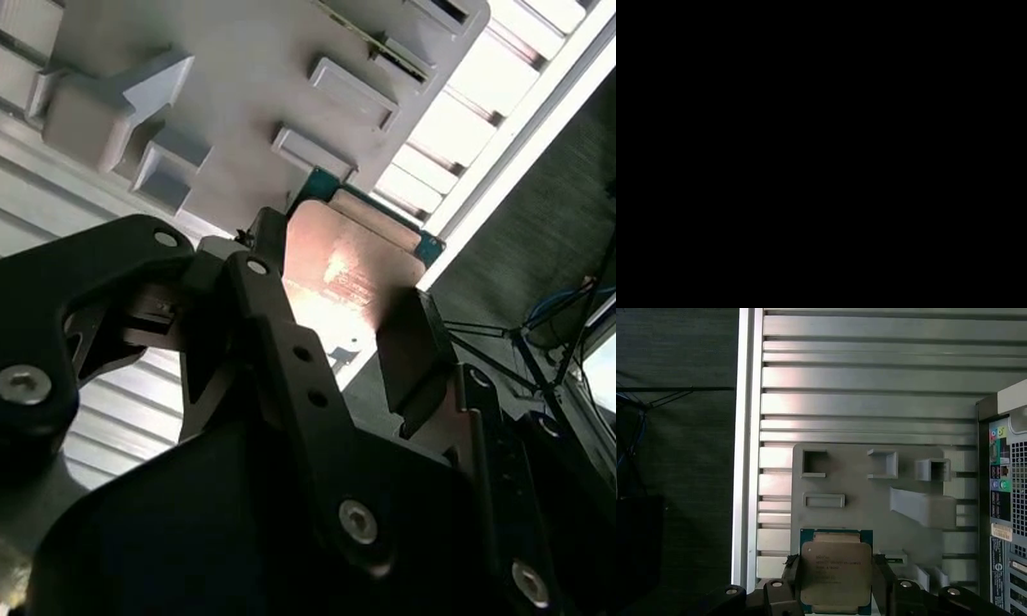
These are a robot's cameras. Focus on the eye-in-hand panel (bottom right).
What's the as-the-crow-flies distance from the cpu at 835,577 to the holder at 872,494? Answer in m. Reply in plain English.
It comes to 0.224 m.
Is the cpu at 835,577 nearer the camera than the spot at 722,353, or is it the reverse? Reply in plain English.
Looks like the cpu at 835,577.
Can you tell how far the holder at 872,494 is from the camera? Answer in m. Reply in plain English.
Somewhere near 0.364 m.
Say whether the spot at 989,517 is located less than 0.7 m from the camera that shot this. Reply YES or NO.
YES
Find the real distance, not the image one, between the spot at 671,363 and the spot at 799,387. Answer in m. Reply in plain English.
Just about 1.186 m.
Estimate the camera's range to the spot at 671,363. Answer in m. Reply in plain English.
The camera is 1.247 m from the spot at 671,363.
